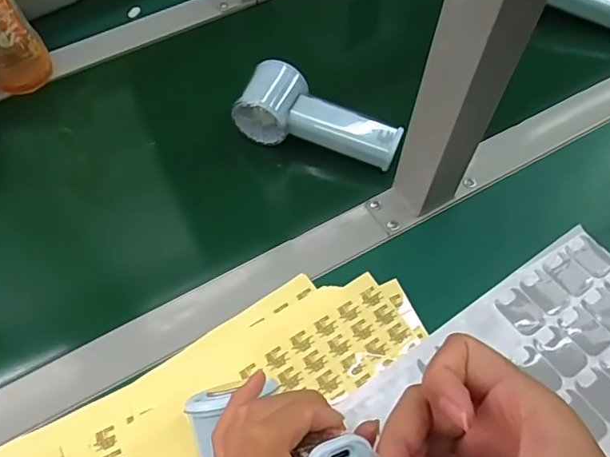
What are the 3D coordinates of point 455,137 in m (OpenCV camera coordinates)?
(0.103, -0.062, 0.343)

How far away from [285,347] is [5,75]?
0.392 meters

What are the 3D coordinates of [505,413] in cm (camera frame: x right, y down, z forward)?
(7.7, 7.1, 19.2)

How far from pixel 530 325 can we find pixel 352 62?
0.488m

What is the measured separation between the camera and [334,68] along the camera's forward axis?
29.24 inches

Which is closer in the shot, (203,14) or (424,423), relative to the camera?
(424,423)

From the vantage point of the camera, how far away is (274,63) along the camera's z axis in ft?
1.504

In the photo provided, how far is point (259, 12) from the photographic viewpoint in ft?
2.268

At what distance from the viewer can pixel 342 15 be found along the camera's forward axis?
67.0 cm

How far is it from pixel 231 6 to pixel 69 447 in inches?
18.94

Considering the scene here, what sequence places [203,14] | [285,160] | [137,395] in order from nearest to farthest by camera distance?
[137,395] → [285,160] → [203,14]

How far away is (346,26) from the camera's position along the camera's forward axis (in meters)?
0.682

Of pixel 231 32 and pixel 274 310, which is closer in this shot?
pixel 274 310

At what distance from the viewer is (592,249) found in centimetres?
40.4

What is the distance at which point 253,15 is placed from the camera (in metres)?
0.694

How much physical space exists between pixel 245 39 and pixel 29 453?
59.2cm

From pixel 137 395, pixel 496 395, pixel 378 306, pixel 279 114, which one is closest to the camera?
pixel 496 395

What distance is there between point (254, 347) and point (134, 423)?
9.7 cm

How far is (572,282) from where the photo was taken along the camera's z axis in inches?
15.32

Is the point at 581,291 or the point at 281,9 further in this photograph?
the point at 281,9

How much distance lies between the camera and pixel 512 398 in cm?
19.2

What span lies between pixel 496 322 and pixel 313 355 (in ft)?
0.463

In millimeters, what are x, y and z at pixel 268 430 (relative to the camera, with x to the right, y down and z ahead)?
(-15, 79, 191)
